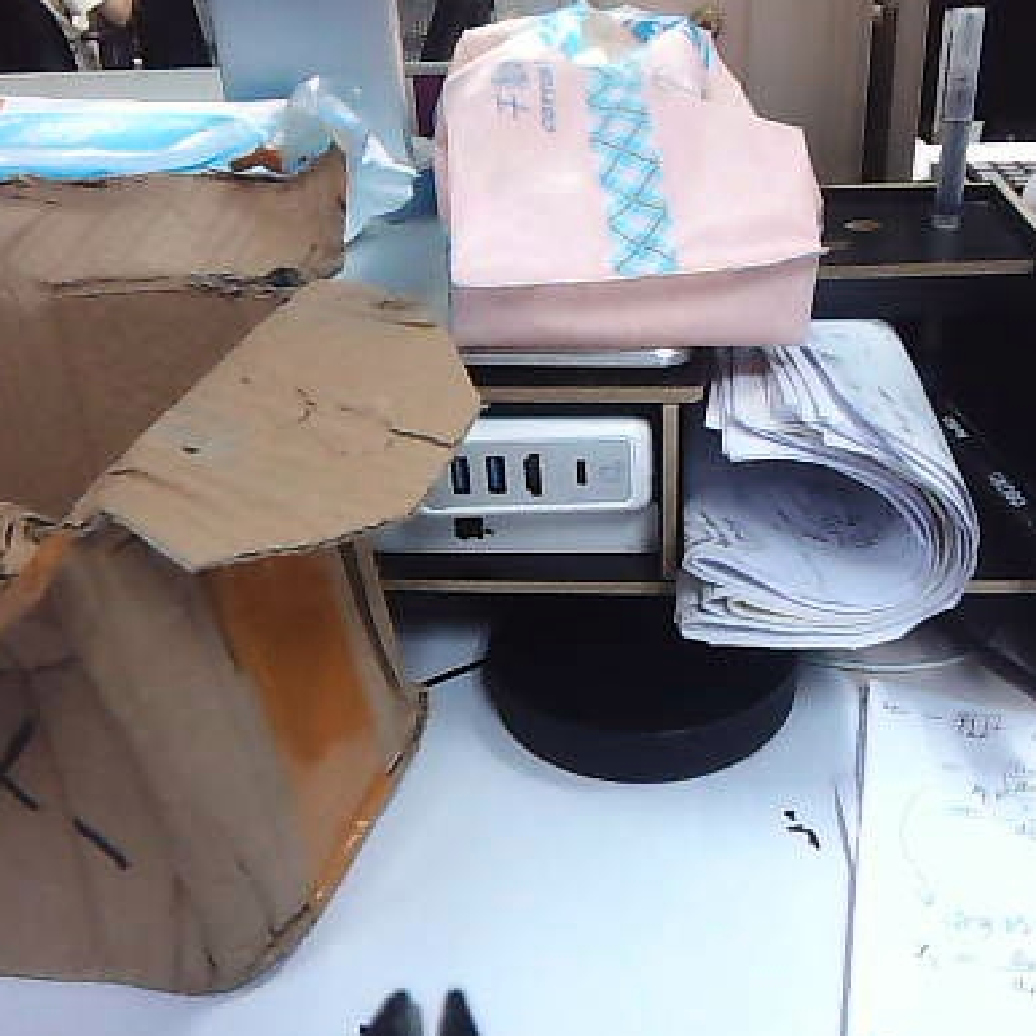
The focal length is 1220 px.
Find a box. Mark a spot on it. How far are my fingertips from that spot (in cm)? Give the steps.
Where the fingertips would meet: pixel (435, 1008), depth: about 9.6 cm
Box: pixel (71, 723), depth: about 25.9 cm
Ahead = object depth - fingertip depth = 25.9 - 9.6 = 16.3 cm
Right of the fingertips: about -9.2 cm
Down from the fingertips: about 0.3 cm
Total distance = sqrt(ahead^2 + right^2 + down^2) = sqrt(16.3^2 + (-9.2)^2 + 0.3^2) = 18.7 cm
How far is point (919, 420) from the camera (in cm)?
35.0
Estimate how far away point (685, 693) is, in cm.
37.2
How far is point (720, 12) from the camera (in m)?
0.528
